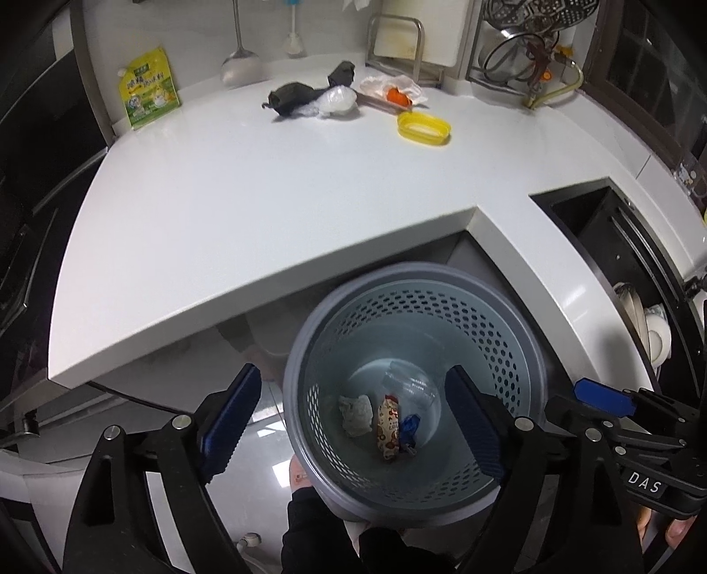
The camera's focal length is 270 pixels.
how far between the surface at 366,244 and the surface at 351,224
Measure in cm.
About 2.2 centimeters apart.
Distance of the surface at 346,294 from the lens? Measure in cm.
Maybe 26.2 centimeters.
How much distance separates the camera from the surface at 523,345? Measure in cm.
It's roughly 25.0 centimeters from the lens.
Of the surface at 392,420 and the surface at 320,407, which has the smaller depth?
It looks like the surface at 320,407 is nearer.
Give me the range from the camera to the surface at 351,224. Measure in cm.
The surface at 351,224 sits about 21.9 centimeters away.
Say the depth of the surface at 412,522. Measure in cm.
About 16.2 centimeters.
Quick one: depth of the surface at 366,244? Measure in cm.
Somewhere near 21.7 centimeters.
